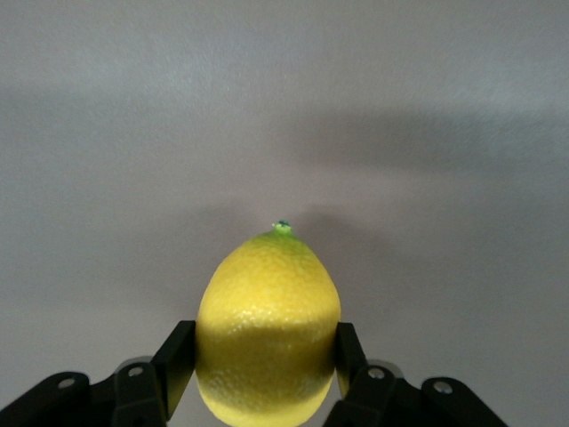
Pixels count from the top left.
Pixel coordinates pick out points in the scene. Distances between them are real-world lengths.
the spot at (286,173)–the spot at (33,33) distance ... 16 cm
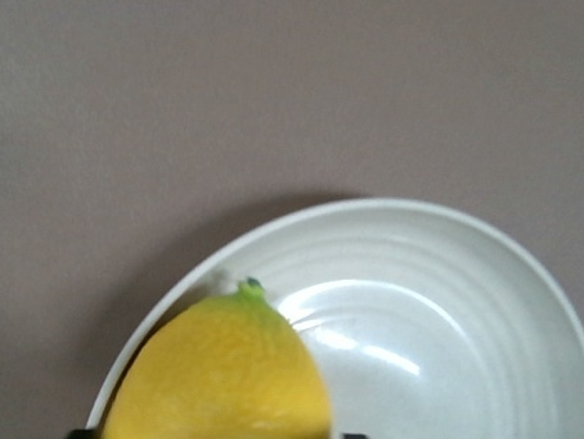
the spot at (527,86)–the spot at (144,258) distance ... 16 cm
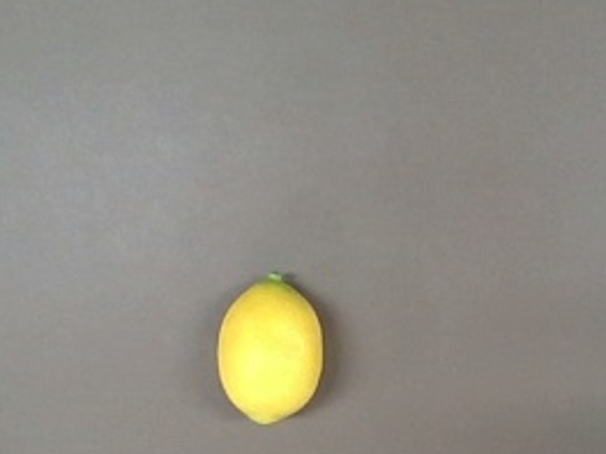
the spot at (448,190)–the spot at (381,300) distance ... 8 cm
